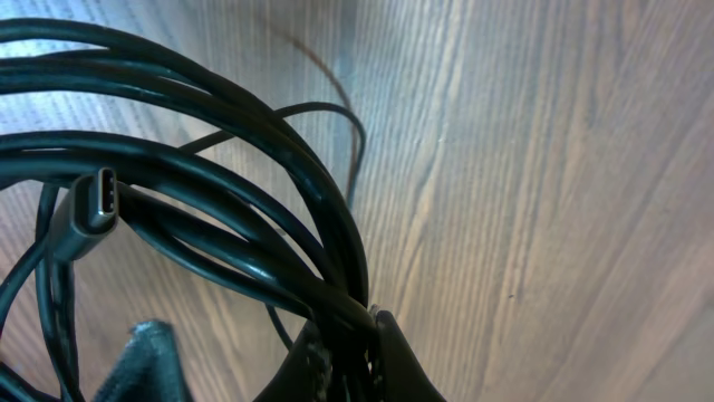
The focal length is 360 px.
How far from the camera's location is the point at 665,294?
15.96 inches

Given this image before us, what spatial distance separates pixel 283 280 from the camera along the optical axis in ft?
0.266

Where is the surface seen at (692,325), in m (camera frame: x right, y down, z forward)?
(0.414, 0.153, 0.445)

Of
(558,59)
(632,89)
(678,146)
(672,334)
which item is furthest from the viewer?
(672,334)

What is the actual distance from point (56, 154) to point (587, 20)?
291 mm

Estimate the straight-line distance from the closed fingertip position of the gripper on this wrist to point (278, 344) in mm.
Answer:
287

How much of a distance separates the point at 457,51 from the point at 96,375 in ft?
1.365

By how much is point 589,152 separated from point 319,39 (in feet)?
0.755

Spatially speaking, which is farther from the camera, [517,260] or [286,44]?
[517,260]

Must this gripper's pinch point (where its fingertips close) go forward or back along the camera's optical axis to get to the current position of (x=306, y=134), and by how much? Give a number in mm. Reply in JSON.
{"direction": "forward", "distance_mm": 153}

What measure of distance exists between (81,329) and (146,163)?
0.321 metres

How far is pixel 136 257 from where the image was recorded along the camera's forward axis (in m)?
0.278

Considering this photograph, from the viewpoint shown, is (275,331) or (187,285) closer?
(187,285)

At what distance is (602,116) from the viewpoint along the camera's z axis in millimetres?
276

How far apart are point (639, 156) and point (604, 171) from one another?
0.032 metres

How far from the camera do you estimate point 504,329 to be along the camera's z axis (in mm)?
393

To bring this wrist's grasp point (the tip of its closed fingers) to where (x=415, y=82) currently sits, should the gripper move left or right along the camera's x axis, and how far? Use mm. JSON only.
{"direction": "right", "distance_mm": 39}

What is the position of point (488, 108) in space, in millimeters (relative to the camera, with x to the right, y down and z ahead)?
(93, -66, 259)

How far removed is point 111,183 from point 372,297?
288 mm

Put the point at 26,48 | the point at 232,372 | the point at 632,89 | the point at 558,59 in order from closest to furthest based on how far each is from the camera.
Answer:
the point at 26,48 < the point at 558,59 < the point at 632,89 < the point at 232,372

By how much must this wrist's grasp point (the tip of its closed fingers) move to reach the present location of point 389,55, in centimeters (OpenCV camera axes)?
(2.1, -12.7, 13.5)

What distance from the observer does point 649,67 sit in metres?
0.261

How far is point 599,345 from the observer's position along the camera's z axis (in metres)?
0.439

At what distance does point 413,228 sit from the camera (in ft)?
0.995

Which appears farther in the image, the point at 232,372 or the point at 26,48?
the point at 232,372

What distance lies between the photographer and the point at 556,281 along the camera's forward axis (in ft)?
1.200

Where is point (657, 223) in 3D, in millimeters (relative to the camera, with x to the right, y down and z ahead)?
(288, 21, 345)
